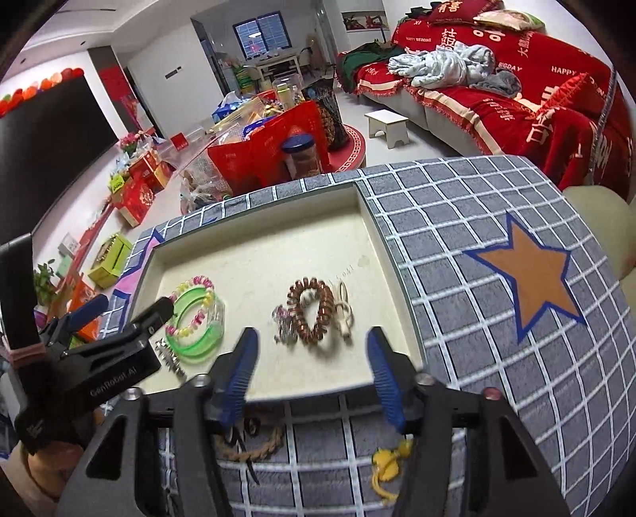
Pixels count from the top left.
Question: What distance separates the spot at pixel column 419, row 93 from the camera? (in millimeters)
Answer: 1003

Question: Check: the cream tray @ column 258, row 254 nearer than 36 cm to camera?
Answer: yes

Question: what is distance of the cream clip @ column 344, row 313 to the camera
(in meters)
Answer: 0.203

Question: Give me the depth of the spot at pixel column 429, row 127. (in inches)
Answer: 44.9

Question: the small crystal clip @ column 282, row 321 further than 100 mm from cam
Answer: yes

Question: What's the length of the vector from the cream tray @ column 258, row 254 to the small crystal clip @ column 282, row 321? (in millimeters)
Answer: 102

